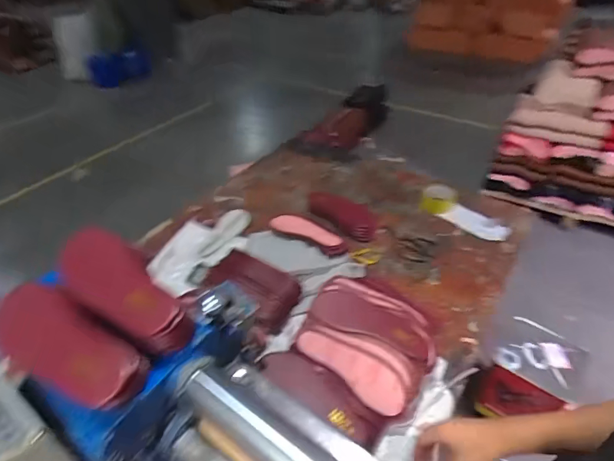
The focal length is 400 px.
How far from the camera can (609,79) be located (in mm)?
2048

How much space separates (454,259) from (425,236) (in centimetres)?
11.3

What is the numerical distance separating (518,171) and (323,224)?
1764 mm

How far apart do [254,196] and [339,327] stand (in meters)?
0.691

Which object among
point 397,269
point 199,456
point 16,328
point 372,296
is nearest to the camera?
point 16,328

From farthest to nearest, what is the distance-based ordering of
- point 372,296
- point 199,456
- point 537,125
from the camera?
point 537,125 → point 372,296 → point 199,456

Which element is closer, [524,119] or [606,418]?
[606,418]

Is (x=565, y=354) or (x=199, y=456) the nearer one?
(x=199, y=456)

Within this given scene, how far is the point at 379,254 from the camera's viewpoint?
1080 millimetres

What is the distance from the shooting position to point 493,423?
1.738 ft

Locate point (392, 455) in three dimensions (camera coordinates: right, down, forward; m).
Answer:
(0.146, 0.383, 0.683)

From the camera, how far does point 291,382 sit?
0.733m

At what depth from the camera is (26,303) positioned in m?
0.447

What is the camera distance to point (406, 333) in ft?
2.430

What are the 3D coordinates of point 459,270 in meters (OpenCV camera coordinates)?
(0.392, 0.102, 1.027)

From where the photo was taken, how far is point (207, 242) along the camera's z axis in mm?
1143

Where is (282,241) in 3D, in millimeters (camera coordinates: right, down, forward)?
(-67, 32, 1105)

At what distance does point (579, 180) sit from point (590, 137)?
25.2 centimetres

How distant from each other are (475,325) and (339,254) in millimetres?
374

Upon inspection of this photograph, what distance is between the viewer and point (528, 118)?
2.205 metres

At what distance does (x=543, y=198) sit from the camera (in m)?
2.341

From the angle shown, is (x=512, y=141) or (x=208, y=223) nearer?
(x=208, y=223)

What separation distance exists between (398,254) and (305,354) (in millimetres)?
447
